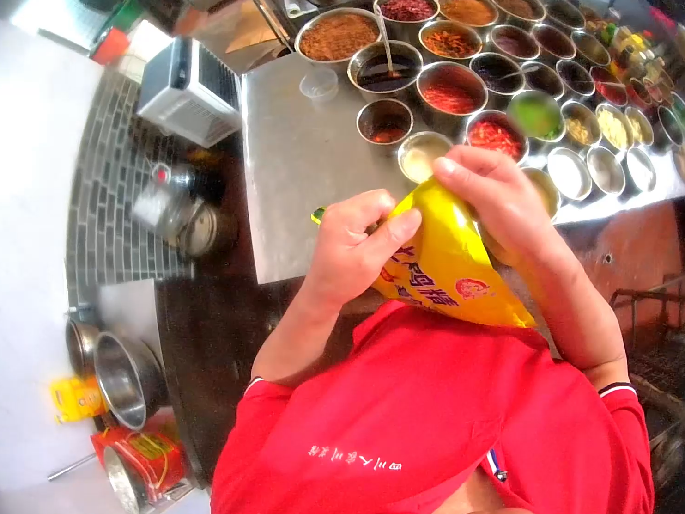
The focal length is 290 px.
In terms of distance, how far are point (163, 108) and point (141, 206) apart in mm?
625

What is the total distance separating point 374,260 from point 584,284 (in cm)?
22.1

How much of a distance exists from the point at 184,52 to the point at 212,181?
87.9 cm

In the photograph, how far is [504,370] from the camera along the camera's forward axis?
0.780ft

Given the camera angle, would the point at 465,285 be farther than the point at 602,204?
No

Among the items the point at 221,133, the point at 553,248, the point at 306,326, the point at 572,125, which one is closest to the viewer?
the point at 553,248

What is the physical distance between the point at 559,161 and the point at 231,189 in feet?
5.97

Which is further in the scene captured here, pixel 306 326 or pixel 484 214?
pixel 306 326

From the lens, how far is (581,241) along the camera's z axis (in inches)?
51.80

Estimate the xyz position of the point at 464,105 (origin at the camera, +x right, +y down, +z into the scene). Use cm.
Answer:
(33.4, -41.6, 65.0)

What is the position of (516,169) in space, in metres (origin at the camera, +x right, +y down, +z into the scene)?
(0.143, -0.073, 0.195)

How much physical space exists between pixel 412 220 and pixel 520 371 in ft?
0.63

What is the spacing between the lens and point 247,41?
2214mm

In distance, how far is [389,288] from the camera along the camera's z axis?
33.2 cm

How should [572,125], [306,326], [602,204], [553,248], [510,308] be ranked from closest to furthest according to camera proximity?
[553,248] < [510,308] < [306,326] < [572,125] < [602,204]

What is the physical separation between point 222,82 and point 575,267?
5.236 ft

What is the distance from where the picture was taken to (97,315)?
3.156ft

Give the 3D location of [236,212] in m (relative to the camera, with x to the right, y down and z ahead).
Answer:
(-0.689, -0.294, 1.747)

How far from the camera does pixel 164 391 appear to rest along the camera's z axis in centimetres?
70.0

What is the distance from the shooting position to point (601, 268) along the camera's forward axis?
1.31m

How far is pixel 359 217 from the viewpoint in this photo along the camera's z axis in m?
0.23

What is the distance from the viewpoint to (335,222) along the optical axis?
0.24 meters

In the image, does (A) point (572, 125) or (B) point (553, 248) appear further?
(A) point (572, 125)
